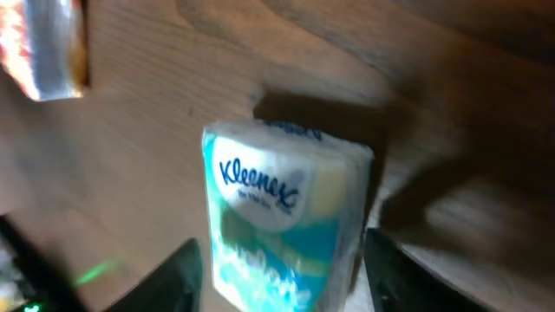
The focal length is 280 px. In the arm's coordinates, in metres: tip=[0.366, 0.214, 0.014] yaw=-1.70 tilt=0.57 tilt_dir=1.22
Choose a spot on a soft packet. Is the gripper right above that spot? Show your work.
Soft packet: pixel (288, 172)
Going straight down, the gripper lands at: (274, 257)
Gap right in the picture ≈ 0.009 m
Gap up in the picture ≈ 0.034 m
Picture right, in the arm's axes = (cos(yaw), sin(yaw)) = (cos(-1.70), sin(-1.70)) = (-0.129, -0.992)
Picture up, in the arm's axes = (-sin(yaw), cos(yaw)) = (0.992, -0.129)
Move = gap right × picture right + gap up × picture up = 0.009 × (-0.129, -0.992) + 0.034 × (0.992, -0.129) = (0.033, -0.013) m
New position = tip + move = (0.366, 0.214) + (0.033, -0.013) = (0.399, 0.201) m
Length of the move = √(0.033² + (-0.013)²) = 0.035 m
Lined up (within 0.02 m)? 0.035 ≥ 0.02, so no
